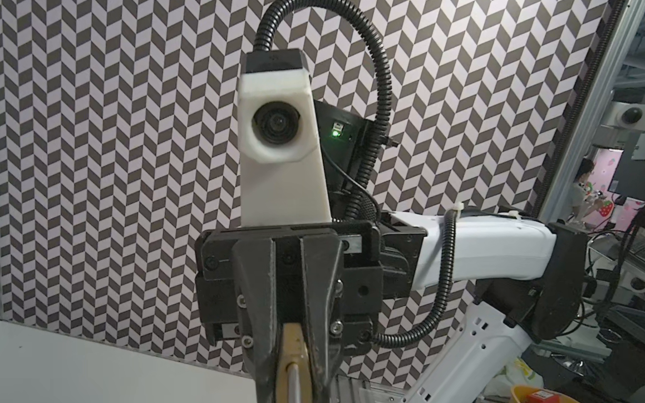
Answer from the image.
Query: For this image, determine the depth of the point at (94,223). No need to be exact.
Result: 69 centimetres
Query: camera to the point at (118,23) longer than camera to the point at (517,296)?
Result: yep
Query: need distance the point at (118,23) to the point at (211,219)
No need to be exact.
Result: 34 centimetres
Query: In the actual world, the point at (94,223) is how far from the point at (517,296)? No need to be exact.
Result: 71 centimetres
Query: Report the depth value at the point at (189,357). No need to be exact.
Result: 76 centimetres
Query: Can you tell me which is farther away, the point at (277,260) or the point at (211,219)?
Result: the point at (211,219)
